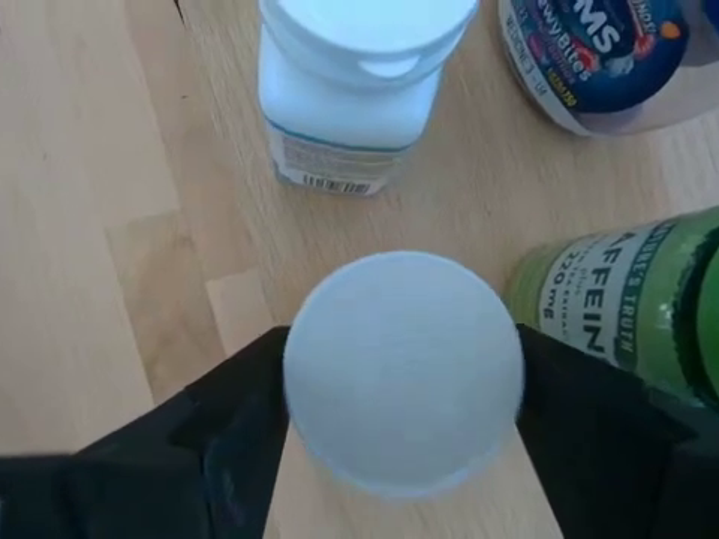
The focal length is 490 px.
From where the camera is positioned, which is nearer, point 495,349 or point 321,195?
point 495,349

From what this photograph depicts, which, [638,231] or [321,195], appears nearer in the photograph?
[638,231]

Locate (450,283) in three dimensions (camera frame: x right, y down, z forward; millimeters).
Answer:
(17, 3, 89)

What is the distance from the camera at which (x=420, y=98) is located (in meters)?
0.095

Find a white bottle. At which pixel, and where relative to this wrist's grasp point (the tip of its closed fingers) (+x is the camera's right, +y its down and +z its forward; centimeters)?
[357, 68], offset (-1.0, -5.1, -3.0)

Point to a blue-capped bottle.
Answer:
(595, 44)

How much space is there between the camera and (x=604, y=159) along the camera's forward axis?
16.8 cm

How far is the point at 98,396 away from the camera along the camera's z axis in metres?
0.249

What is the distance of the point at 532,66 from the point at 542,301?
7.5cm

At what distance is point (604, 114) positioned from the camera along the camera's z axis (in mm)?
140

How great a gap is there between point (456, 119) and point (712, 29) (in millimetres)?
74

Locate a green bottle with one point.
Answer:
(716,306)

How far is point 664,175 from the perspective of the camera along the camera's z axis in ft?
0.555

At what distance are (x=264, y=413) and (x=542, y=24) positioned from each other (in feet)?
0.428

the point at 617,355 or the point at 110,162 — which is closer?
the point at 617,355

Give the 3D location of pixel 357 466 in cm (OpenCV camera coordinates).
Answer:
(0.0, 3.4, 8.4)

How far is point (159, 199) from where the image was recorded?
262 mm

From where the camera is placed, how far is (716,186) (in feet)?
0.562

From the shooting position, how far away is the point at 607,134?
15.0 centimetres

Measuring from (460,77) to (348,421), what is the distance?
0.126m
